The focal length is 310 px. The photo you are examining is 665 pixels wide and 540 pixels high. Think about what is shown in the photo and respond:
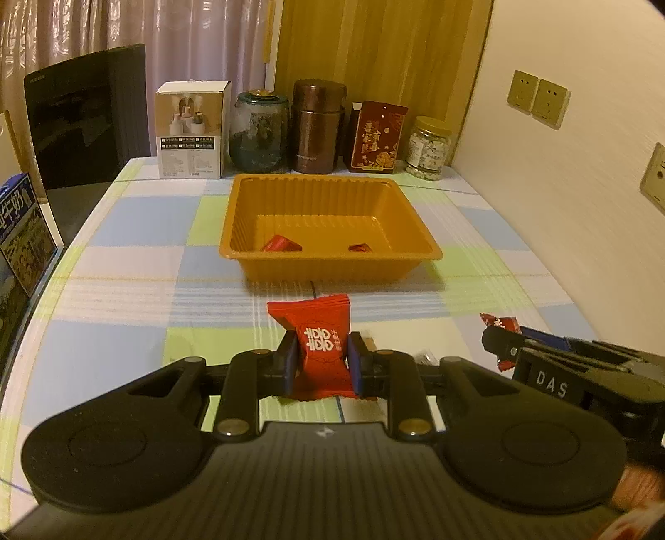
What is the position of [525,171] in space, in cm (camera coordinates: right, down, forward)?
(43.3, -19.7, 54.8)

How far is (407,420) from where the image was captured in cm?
6.3

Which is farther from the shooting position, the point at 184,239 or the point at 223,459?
the point at 184,239

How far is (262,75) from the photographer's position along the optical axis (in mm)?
1231

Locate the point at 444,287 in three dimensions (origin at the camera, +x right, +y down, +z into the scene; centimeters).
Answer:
(17.4, 3.6, 42.7)

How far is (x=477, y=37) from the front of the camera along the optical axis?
0.558 metres

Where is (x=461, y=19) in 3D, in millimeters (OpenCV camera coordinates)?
(334, -592, 525)

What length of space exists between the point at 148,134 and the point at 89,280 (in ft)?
2.411

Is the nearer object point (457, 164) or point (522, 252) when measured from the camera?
point (522, 252)

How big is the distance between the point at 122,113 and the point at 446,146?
0.831 meters

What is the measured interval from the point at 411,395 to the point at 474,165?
0.796m

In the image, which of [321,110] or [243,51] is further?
[243,51]

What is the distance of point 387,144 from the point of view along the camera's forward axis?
64.3 centimetres

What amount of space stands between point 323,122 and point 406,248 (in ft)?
1.051

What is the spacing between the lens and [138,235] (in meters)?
0.421

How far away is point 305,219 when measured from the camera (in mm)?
515

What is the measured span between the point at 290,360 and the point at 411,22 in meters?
0.751

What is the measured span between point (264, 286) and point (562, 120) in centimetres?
61.8

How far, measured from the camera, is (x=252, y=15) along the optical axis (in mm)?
1020

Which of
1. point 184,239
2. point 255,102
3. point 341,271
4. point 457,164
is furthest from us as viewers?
point 457,164

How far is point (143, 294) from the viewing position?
1.116 feet

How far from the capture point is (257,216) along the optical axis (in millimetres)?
505

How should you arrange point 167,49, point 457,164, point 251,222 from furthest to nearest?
point 167,49, point 457,164, point 251,222
